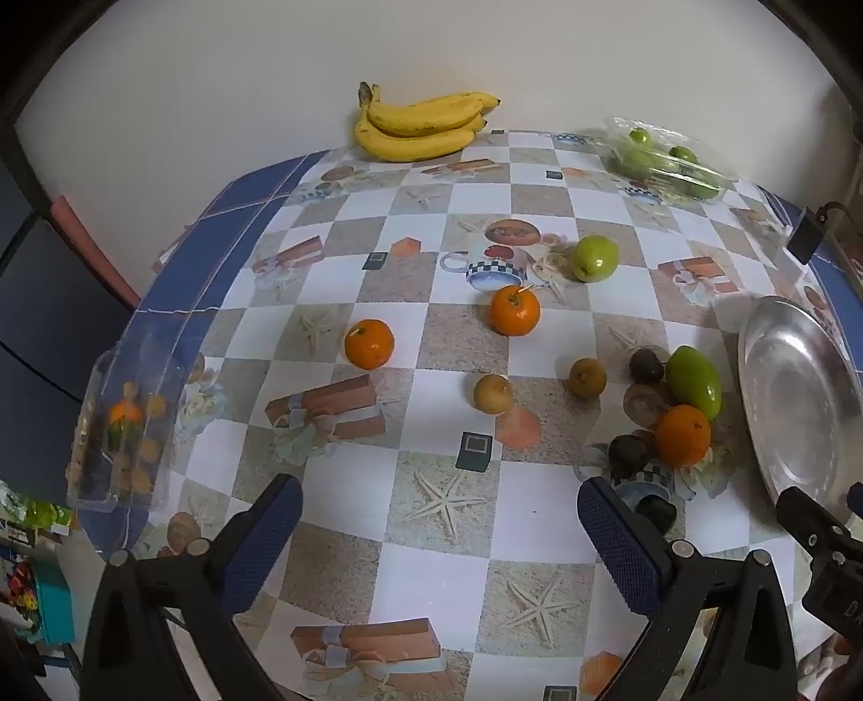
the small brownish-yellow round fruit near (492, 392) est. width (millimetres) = 24
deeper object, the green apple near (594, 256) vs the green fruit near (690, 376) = green apple
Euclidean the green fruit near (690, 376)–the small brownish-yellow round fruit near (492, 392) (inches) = 5.5
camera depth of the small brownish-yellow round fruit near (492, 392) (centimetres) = 20.3
